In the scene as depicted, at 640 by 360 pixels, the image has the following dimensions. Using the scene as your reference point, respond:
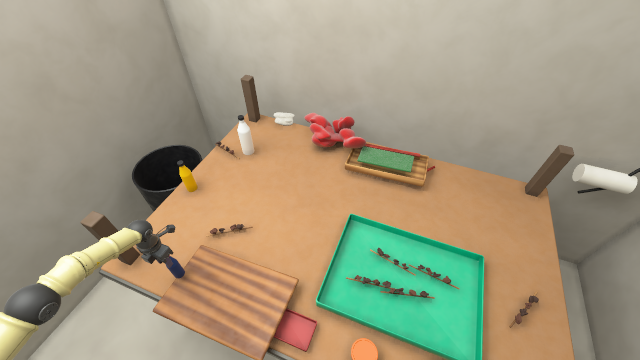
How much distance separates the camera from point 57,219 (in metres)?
1.686

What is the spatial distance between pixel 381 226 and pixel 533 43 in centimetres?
109.3

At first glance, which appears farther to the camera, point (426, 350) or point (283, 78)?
point (283, 78)

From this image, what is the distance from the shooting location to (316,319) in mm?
1163

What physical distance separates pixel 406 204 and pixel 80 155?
73.33 inches

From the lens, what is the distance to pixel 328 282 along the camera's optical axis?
1258 mm

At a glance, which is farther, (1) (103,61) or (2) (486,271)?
(1) (103,61)

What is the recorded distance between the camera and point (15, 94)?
4.448 ft

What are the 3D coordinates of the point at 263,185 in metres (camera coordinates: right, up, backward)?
(-0.311, -0.030, -1.625)

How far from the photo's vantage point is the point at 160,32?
6.465 ft

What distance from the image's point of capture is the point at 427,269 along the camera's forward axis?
1.261 meters

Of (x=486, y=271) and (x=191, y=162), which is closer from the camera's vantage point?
(x=486, y=271)

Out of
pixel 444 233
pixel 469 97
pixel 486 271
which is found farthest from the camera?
pixel 469 97

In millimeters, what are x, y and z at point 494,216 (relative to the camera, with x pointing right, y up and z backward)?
(887, -186, -1502)

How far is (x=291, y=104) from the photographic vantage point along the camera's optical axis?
2.139 metres

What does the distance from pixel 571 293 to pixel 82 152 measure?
3.278 meters

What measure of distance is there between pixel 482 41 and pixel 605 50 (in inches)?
19.18

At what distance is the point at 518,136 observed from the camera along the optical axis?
1.685 metres

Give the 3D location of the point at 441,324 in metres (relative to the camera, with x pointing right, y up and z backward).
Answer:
(0.473, -0.563, -1.151)

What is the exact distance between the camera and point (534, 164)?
176.8 cm

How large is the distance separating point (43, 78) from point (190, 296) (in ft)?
4.238

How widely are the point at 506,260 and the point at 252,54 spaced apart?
1871mm

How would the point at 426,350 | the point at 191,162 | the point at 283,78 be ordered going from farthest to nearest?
the point at 191,162 > the point at 283,78 > the point at 426,350
